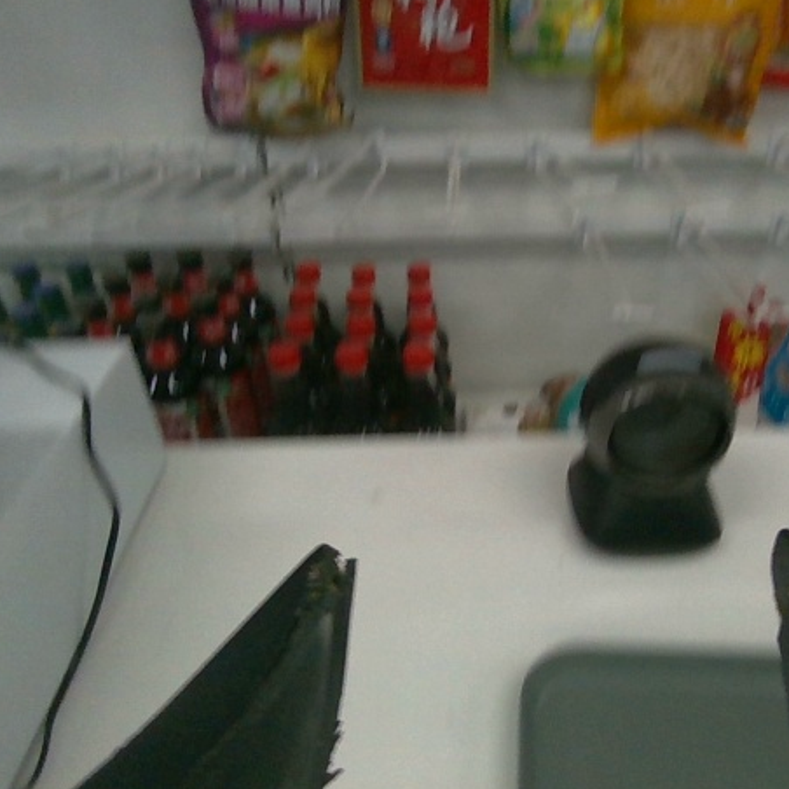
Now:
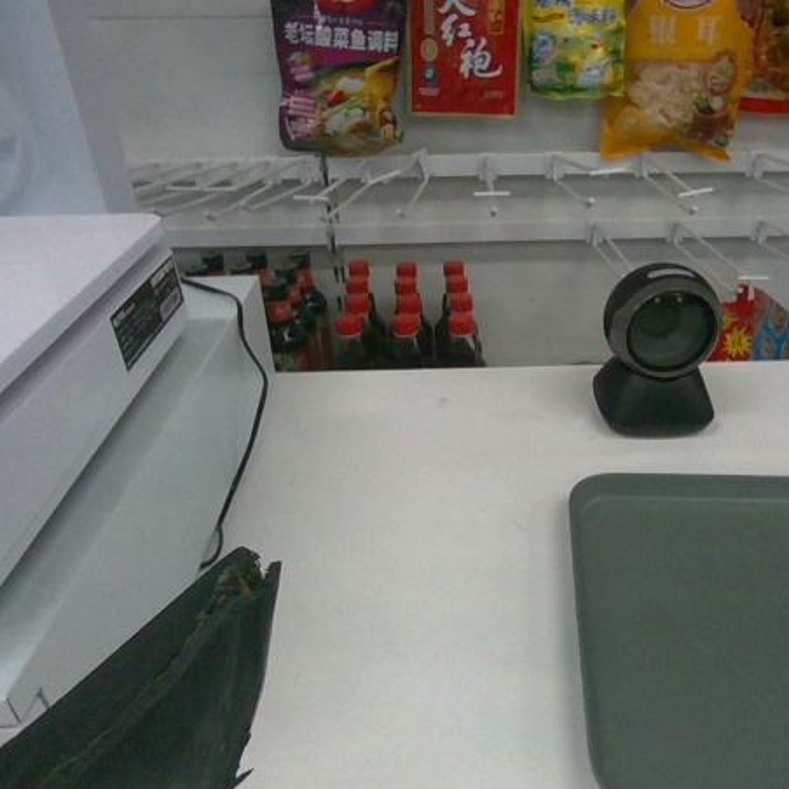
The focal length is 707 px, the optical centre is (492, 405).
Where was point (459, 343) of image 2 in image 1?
[418, 382]
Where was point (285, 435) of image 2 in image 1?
[166, 553]
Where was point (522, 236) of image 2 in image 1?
[501, 232]
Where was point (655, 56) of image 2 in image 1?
[661, 18]
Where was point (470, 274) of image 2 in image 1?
[438, 280]
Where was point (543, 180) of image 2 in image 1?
[524, 167]
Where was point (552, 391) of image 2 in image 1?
[519, 480]
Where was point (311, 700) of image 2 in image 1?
out of view
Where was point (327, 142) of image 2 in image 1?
[262, 124]
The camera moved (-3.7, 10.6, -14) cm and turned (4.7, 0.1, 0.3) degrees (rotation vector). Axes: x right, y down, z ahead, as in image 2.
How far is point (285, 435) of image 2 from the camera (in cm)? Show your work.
Same point in image 1: (166, 553)
Lens distortion: small
Corrected for the turn = (166, 553) rotated by (-4.7, -0.1, -0.3) degrees = (159, 617)
Parallax in y = 617 - 435 = 182 px
Pixels from centre = 617 - 405 = 212 px
Depth = (focal length * move down - pixels from centre * move ahead) / parallax = (707 * 10.6 - 212 * (-14)) / 182 = (7494.2 - (-2968)) / 182 = 10462.2 / 182 = 57.5 cm
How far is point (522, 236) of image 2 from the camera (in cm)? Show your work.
Same point in image 1: (501, 232)
Lens distortion: small
Corrected for the turn = (501, 232) rotated by (-4.7, -0.1, -0.3) degrees = (499, 292)
Parallax in y = 292 - 236 = 56 px
Pixels from centre = 292 - 405 = -113 px
Depth = (focal length * move down - pixels from centre * move ahead) / parallax = (707 * 10.6 - (-113) * (-14)) / 56 = (7494.2 - 1582) / 56 = 5912.2 / 56 = 105.6 cm
